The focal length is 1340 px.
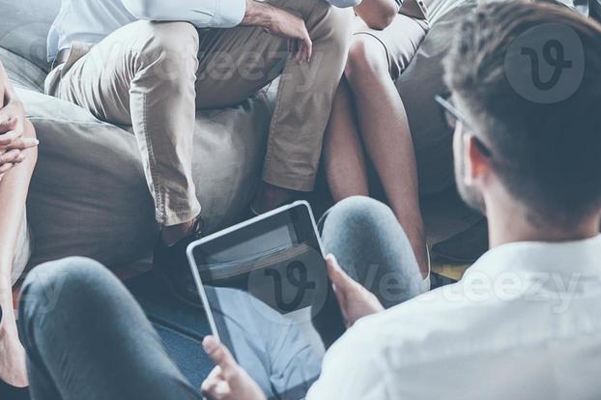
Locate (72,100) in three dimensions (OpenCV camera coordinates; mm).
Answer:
(-442, -195, 2617)

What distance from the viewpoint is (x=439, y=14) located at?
2.98m

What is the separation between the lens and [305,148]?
2.60m

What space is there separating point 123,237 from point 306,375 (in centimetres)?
107

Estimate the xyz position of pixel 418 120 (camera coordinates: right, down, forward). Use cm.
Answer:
(24, -16, 271)

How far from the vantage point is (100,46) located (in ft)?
8.34

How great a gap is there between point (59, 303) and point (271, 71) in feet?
4.20

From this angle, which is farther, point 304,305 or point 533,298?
point 304,305

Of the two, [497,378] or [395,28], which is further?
[395,28]

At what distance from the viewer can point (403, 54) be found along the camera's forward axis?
273 centimetres

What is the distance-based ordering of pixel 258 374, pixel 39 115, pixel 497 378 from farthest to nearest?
pixel 39 115 → pixel 258 374 → pixel 497 378

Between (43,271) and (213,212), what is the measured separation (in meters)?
1.16

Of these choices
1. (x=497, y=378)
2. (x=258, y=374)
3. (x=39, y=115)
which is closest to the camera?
(x=497, y=378)

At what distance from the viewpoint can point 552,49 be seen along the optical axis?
3.81 ft

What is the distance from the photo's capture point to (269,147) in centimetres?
263

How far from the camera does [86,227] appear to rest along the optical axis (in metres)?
2.52

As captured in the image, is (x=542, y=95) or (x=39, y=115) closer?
(x=542, y=95)

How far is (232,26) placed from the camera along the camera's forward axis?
258cm

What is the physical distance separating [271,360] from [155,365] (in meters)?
0.20

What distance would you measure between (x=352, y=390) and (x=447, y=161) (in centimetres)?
169

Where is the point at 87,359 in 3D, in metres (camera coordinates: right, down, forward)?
(-0.22, 0.16, 1.40)

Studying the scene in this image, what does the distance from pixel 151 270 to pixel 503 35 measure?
167 centimetres

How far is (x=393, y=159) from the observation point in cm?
263
